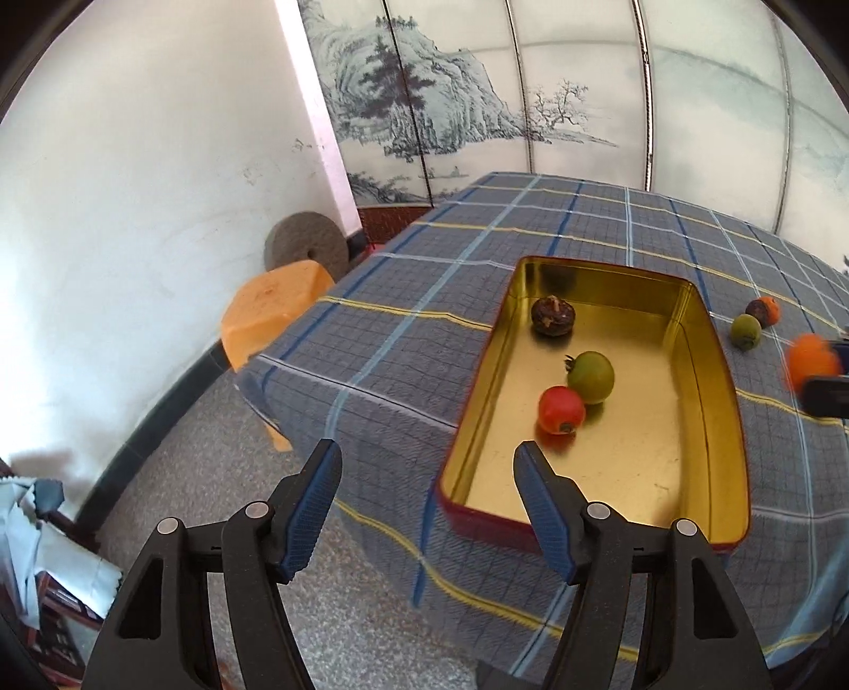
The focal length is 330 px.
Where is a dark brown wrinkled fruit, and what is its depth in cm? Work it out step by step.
Pixel: (552, 315)
Opposite edges: (552, 295), (552, 336)
Span in the image = 336 - 295 = 41 px
Physical span ~ 3.4 cm
Distance from the camera = focal length * physical span / span in the image = 330 * 3.4 / 41 = 27.4 cm
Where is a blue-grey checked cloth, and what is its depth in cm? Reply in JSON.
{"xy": [375, 370], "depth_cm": 27.7}
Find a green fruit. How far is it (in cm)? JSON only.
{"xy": [590, 377], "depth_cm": 20.0}
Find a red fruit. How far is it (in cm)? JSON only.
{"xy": [561, 413], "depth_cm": 18.8}
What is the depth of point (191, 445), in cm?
105.0
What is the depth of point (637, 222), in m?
0.41
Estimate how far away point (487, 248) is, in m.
0.40
